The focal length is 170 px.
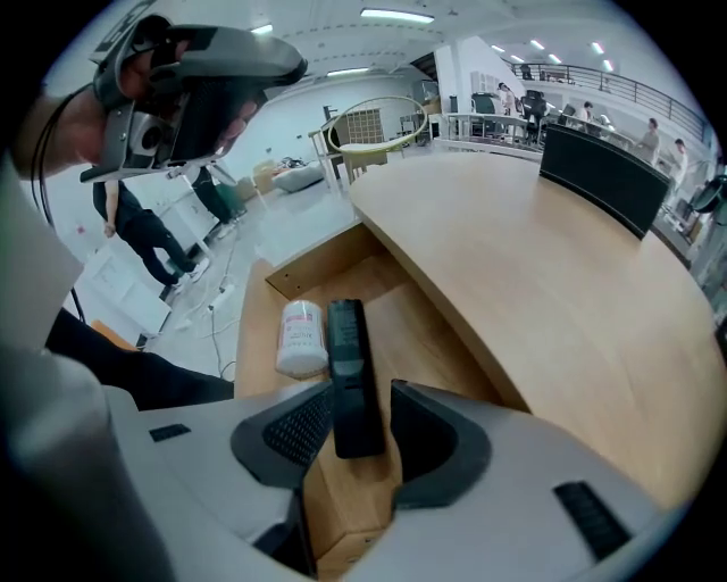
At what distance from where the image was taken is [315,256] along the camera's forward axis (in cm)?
24.8

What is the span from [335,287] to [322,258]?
0.05 meters

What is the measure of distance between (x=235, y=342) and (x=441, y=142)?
5241 mm

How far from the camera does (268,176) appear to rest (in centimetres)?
297.8

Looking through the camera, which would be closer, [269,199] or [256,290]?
[256,290]

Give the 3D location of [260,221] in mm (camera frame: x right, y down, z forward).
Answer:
(-1224, -867, 1766)

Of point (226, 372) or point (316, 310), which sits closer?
point (316, 310)

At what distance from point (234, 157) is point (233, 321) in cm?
581.4

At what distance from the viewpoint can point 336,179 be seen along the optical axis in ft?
7.08

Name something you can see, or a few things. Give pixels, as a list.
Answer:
- black remote [352, 387]
- open wooden drawer [437, 330]
- white bottle [300, 337]

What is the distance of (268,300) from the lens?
0.23 m

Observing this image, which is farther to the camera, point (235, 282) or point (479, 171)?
point (235, 282)

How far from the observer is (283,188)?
7.516 feet

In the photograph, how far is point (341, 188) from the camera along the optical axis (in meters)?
1.84

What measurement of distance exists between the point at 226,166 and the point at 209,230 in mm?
3156

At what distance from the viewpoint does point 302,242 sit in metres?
1.13

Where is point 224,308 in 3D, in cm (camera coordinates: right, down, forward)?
(-84.1, 8.9, 86.4)

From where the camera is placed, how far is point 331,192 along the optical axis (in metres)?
1.79
